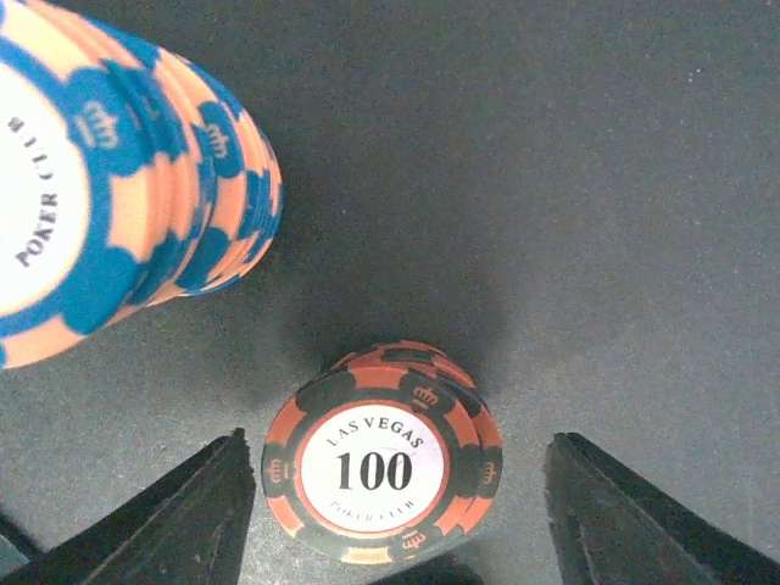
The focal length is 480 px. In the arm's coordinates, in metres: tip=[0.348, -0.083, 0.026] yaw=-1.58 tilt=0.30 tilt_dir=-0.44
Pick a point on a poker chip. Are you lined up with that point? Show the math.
Poker chip: pixel (383, 460)
Where the gripper would land: (398, 460)
Gap right in the image ≈ -0.004 m
Gap up in the image ≈ 0.005 m
Image right, in the arm's axes = (cos(yaw), sin(yaw)) = (cos(-1.58), sin(-1.58)) = (-0.009, -1.000)
Image up, in the arm's axes = (-sin(yaw), cos(yaw)) = (1.000, -0.009)
Move = gap right · image right + gap up · image up = -0.004 · (-0.009, -1.000) + 0.005 · (1.000, -0.009) = (0.005, 0.004) m
Goal = tip + move = (0.348, -0.083) + (0.005, 0.004) = (0.353, -0.079) m
Distance to move = √(0.005² + 0.004²) = 0.006 m
Lined up (within 0.02 m)? 0.006 < 0.02, so yes
